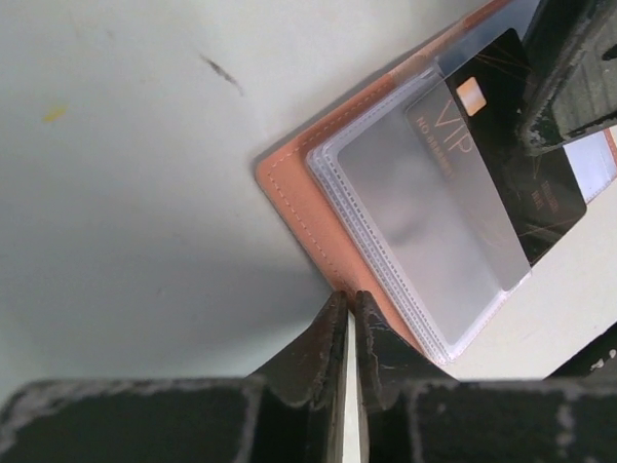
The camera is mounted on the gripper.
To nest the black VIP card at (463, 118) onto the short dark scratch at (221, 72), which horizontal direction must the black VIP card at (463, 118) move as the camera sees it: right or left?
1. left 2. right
1
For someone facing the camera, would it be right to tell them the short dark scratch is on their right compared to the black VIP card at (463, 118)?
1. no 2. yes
2
